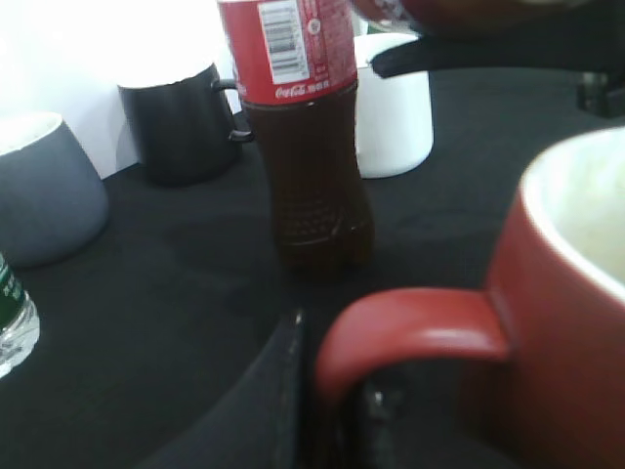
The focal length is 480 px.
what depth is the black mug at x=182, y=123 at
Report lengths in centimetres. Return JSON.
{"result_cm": 38.0}
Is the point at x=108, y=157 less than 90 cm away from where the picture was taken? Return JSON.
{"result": true}
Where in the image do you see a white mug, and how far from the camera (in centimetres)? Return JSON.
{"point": [395, 117], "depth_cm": 33.8}
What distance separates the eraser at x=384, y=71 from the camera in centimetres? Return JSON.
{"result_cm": null}
